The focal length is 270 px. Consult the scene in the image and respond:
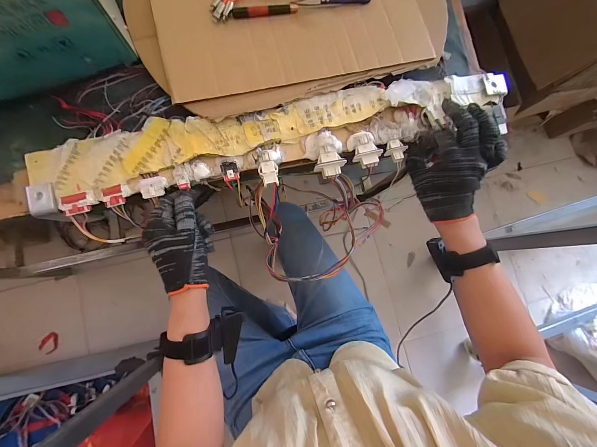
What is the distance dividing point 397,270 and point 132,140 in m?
1.086

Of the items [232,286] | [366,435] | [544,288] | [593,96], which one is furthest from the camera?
[544,288]

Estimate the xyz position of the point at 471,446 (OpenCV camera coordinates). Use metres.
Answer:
(0.141, 0.182, 0.218)

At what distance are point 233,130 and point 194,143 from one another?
5.4cm

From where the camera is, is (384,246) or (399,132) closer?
(399,132)

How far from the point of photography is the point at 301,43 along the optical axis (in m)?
0.392

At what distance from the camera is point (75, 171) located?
1.134 feet

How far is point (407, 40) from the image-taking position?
0.406 metres

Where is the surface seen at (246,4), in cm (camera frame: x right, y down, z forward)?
(-7.5, -31.5, 38.5)

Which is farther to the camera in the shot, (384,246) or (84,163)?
(384,246)

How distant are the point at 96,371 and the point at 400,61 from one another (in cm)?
110.9

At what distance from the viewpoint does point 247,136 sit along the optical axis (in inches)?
14.40

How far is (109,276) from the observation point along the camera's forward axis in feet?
3.510

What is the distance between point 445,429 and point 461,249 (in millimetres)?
220

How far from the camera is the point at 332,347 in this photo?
1.698ft

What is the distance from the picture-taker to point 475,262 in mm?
379

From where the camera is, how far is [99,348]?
3.397 ft

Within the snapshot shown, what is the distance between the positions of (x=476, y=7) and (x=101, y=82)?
50.60 inches

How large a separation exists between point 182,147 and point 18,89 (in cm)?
22.8

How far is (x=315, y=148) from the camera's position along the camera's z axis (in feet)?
1.221

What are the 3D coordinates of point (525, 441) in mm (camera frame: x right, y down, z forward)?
(187, 180, 221)

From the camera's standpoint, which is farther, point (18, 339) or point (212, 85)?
point (18, 339)

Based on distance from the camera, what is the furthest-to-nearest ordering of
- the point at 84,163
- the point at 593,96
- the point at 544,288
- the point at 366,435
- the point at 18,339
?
the point at 544,288 → the point at 18,339 → the point at 593,96 → the point at 84,163 → the point at 366,435
